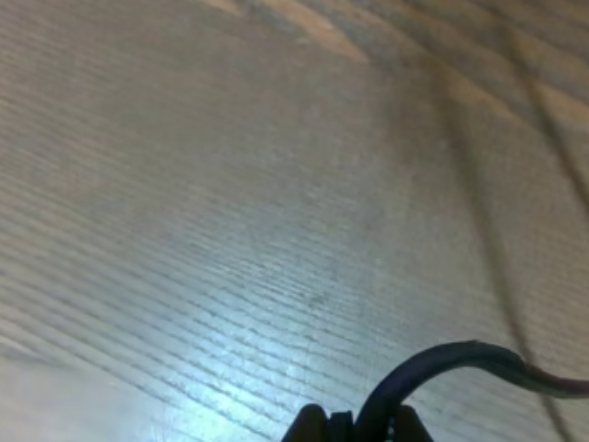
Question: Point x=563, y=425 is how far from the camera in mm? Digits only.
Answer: 251

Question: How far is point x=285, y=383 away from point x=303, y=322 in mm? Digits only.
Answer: 30

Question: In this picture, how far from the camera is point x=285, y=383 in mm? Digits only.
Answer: 266

